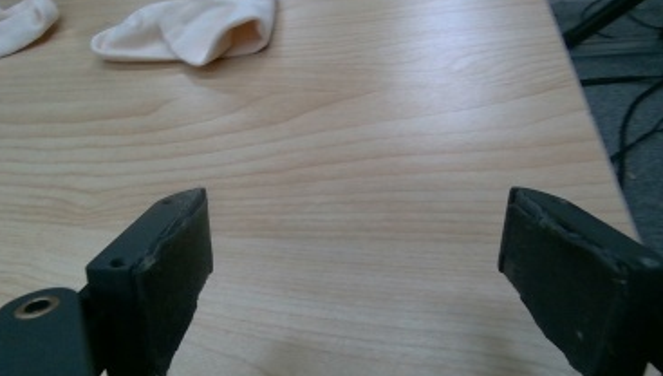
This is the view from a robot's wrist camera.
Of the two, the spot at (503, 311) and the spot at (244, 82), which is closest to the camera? The spot at (503, 311) and the spot at (244, 82) differ in depth, and the closer of them is the spot at (503, 311).
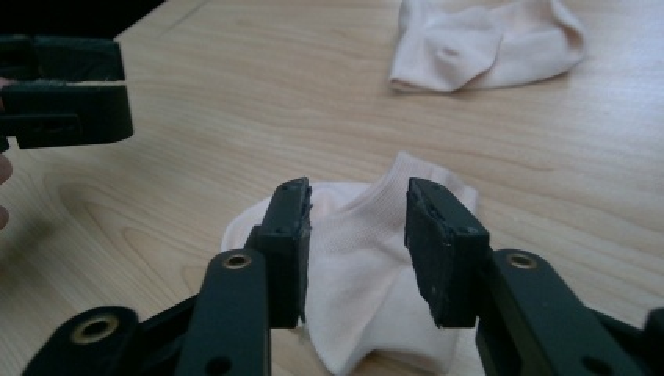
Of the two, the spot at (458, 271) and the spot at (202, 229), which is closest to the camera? The spot at (458, 271) and the spot at (202, 229) differ in depth, and the closer of them is the spot at (458, 271).
